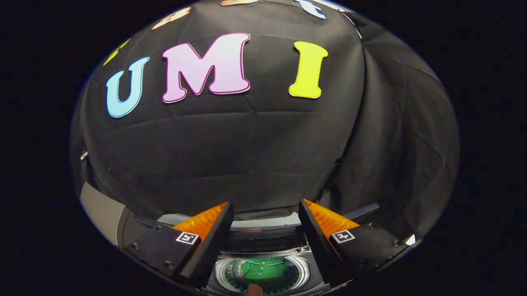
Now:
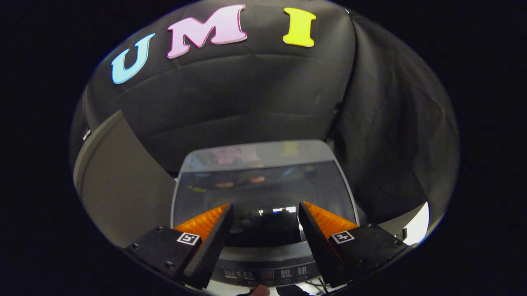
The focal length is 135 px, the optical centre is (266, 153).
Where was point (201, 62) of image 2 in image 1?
[199, 116]
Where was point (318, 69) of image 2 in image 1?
[321, 125]
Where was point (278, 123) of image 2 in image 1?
[278, 181]
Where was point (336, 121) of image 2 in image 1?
[335, 173]
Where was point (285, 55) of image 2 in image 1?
[289, 111]
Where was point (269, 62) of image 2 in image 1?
[272, 120]
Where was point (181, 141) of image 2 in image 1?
[180, 191]
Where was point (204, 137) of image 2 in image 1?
[203, 190]
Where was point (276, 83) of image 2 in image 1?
[278, 144]
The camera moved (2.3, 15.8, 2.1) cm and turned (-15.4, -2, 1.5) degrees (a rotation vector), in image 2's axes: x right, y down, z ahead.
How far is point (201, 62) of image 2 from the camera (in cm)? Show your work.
Same point in image 1: (199, 116)
Lens distortion: too large to triangulate
Estimated depth ≈ 39.1 cm
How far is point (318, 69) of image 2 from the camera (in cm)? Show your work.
Same point in image 1: (321, 125)
Lens distortion: too large to triangulate
Estimated depth ≈ 48.9 cm
